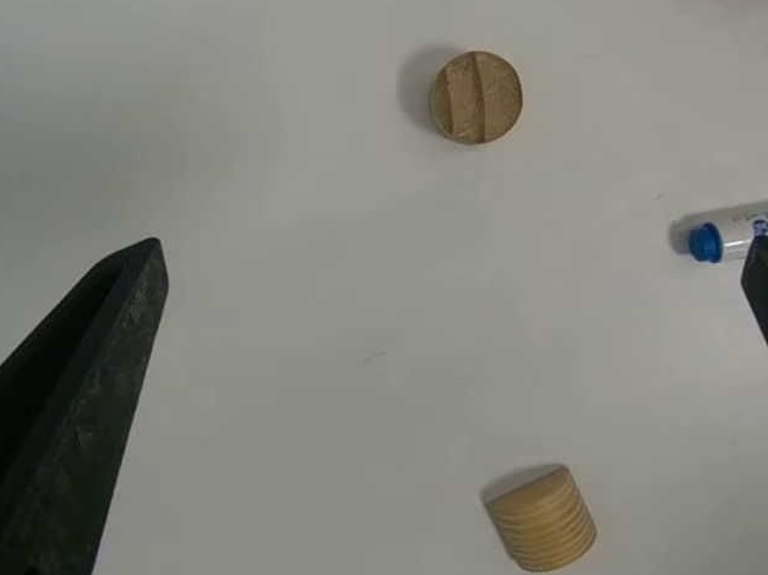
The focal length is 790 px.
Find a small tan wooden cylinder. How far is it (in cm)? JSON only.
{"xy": [539, 513], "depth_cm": 30.6}
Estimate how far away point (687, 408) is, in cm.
32.0
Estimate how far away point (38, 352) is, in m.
0.09
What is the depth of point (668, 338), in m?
0.32
